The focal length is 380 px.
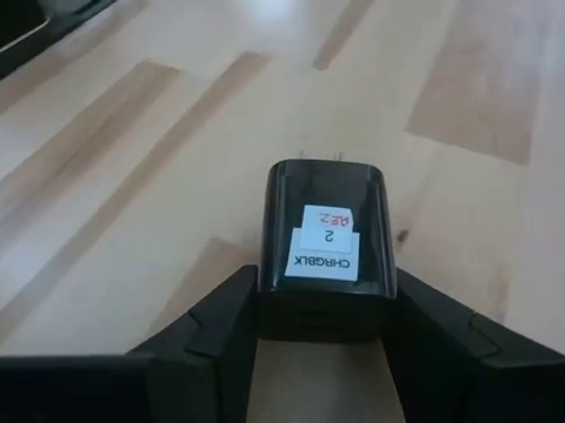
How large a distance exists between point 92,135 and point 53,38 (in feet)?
0.280

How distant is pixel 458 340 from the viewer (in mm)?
65

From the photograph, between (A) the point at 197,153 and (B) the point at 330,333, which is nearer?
(B) the point at 330,333

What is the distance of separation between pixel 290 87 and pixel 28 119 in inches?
4.48

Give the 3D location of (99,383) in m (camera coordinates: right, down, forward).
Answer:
(-0.017, 0.016, 0.036)

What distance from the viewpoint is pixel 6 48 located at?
0.182 metres

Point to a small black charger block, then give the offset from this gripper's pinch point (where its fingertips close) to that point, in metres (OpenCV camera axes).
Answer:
[324,246], offset (-0.001, -0.012, -0.024)

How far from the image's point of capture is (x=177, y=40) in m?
0.197

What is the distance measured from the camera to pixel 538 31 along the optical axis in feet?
0.633

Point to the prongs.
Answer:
(339,155)

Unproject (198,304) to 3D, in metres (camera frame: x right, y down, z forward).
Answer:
(-0.017, 0.019, 0.079)

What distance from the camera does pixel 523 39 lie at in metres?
0.189

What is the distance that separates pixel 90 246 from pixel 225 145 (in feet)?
0.200

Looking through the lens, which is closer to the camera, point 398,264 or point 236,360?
point 236,360

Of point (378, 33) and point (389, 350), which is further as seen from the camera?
point (378, 33)

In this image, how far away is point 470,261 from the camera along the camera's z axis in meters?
0.119

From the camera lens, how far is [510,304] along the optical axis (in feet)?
0.362

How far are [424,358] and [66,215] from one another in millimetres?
122

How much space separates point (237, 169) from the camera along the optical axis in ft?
0.471
